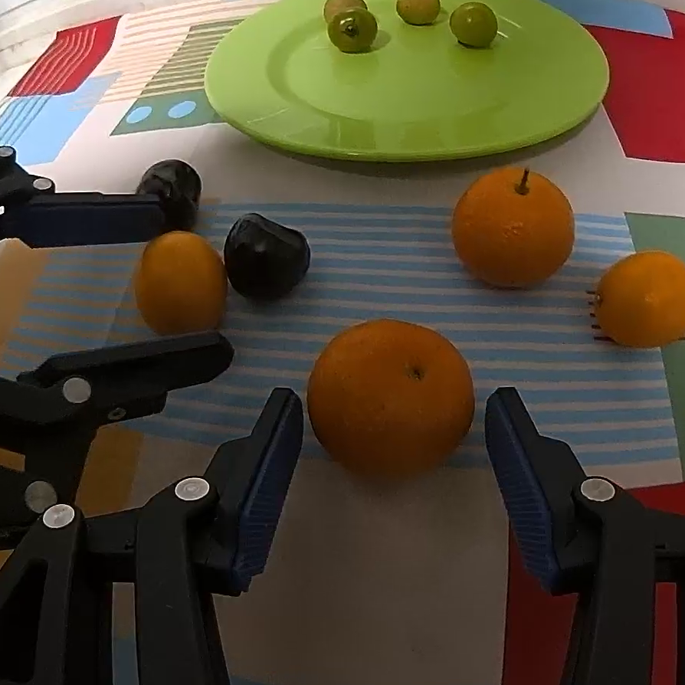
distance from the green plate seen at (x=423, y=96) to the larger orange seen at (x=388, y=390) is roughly 16.5 cm
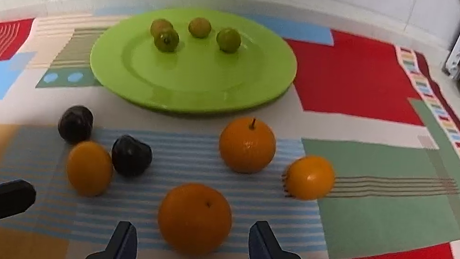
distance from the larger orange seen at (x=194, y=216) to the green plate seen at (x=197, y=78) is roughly 16.7 cm
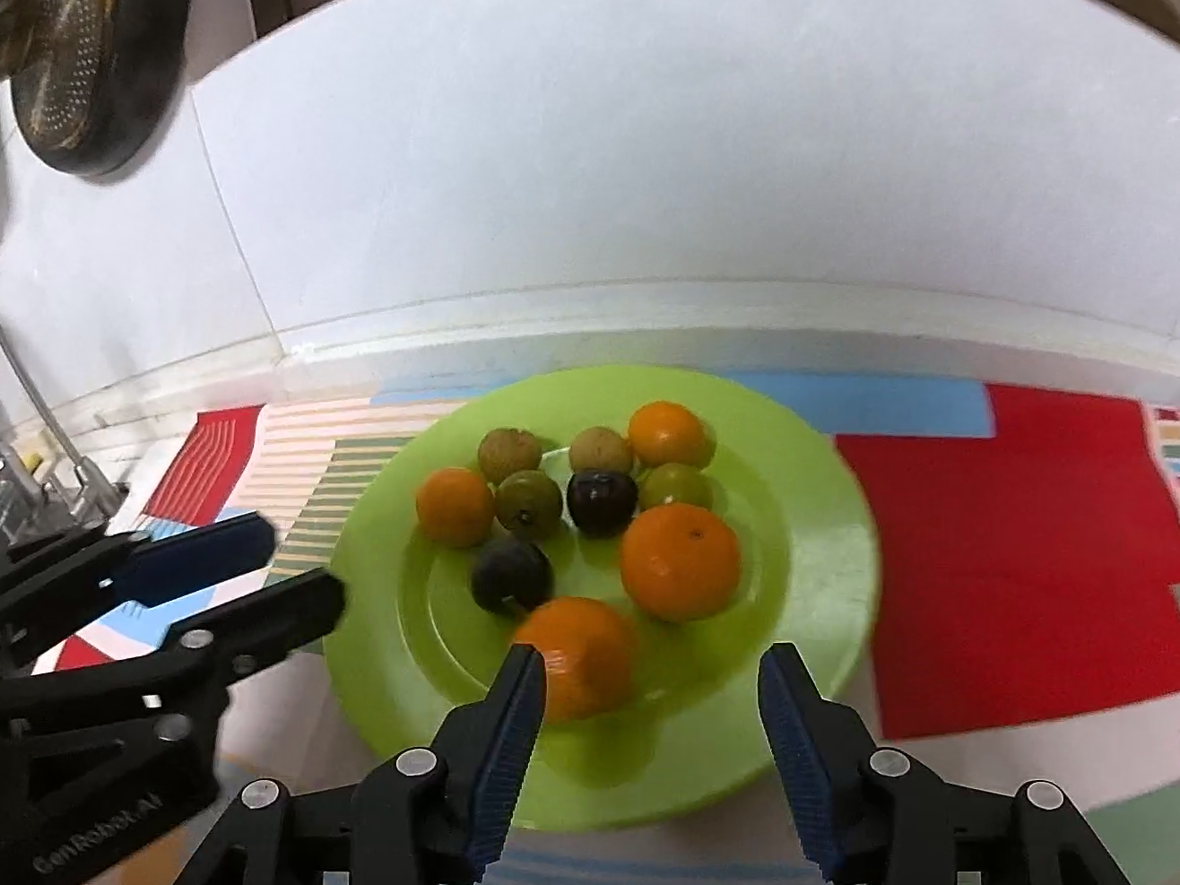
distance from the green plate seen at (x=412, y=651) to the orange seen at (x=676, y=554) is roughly 10.4 cm
